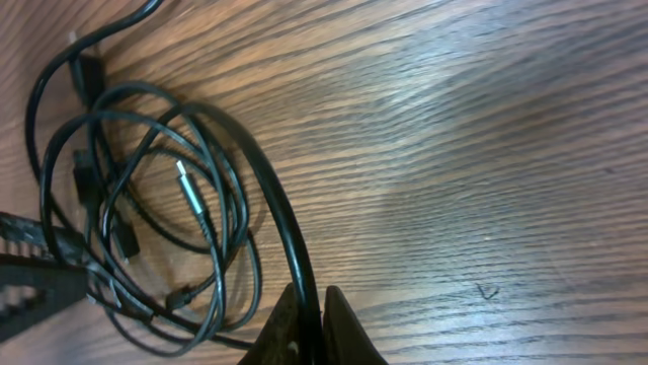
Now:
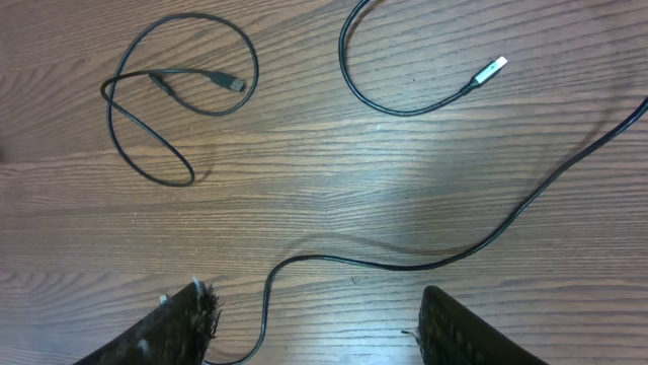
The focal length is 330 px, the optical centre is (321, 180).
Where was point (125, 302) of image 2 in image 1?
[106, 345]
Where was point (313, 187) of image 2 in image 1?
[352, 91]
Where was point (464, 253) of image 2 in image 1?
out of view
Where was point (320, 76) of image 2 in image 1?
out of view
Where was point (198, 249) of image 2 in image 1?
[174, 259]
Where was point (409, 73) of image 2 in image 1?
out of view
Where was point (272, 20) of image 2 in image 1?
out of view
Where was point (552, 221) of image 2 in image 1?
out of view
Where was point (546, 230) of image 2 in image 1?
out of view
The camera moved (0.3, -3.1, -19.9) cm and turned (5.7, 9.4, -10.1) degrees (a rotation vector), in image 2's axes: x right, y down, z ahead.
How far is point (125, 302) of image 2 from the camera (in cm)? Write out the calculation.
In image 1: (106, 345)
Lens distortion: small
Without the rotation = (106, 345) rotated by (-5.7, -9.4, 10.1) degrees = (-34, 362)
Disparity in x = -34 - 125 = -159 px
Pixels from centre = -34 - 321 = -355 px
Depth = (focal length * move right - pixels from centre * move ahead) / disparity = (330 * 0.3 - (-355) * (-19.9)) / (-159) = (99 - 7064.5) / (-159) = -6965.5 / (-159) = 43.8 cm
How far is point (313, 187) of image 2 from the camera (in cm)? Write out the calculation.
In image 1: (352, 91)
Lens distortion: small
Without the rotation = (352, 91) rotated by (-5.7, -9.4, 10.1) degrees = (310, 128)
Disparity in y = 128 - 187 = -59 px
Pixels from centre = 128 - 180 = -52 px
Depth = (focal length * move down - pixels from centre * move ahead) / disparity = (330 * (-3.1) - (-52) * (-19.9)) / (-59) = (-1023 - 1034.8) / (-59) = -2057.8 / (-59) = 34.9 cm
